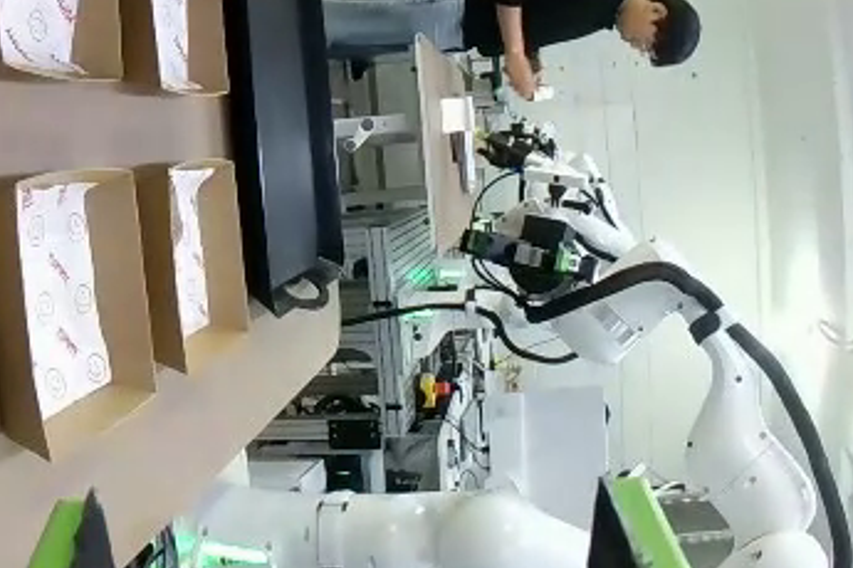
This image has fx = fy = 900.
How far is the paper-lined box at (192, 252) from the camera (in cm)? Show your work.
True span: about 15.2 cm
Edge pixels: (184, 164), (204, 366)
Apparent span = sqrt((204 - 184)^2 + (366 - 164)^2) = 203 px
Distance = focal length * true span / apparent span = 900 * 15.2 / 203 = 67.4 cm
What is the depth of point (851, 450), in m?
3.318
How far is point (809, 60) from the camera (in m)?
3.705
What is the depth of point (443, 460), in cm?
265.8
